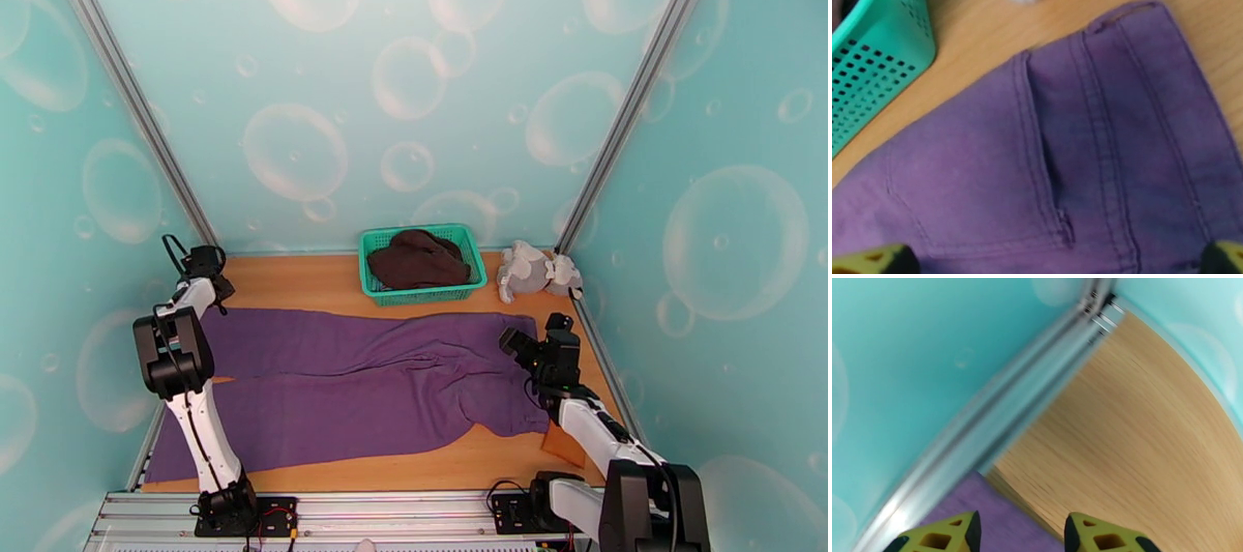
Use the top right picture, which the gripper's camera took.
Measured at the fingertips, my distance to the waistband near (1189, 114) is 4 in.
